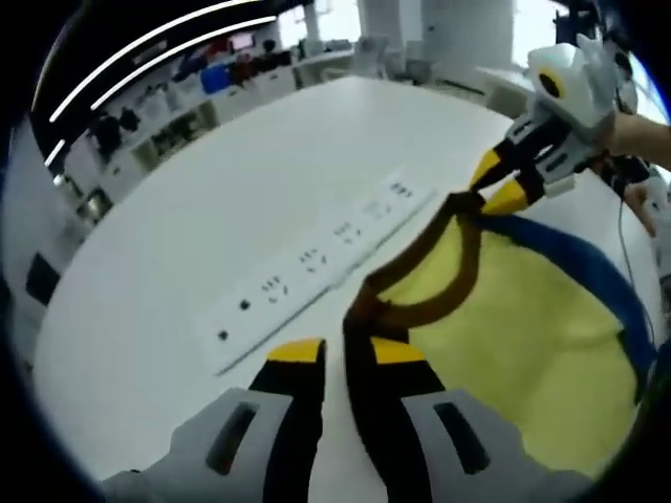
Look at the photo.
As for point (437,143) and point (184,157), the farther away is point (184,157).
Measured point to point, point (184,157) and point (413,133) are 20.7in apart.
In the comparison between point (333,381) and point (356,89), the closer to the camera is point (333,381).
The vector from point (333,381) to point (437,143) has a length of 13.6in.
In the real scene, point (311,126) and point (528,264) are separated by 16.2in, point to point.
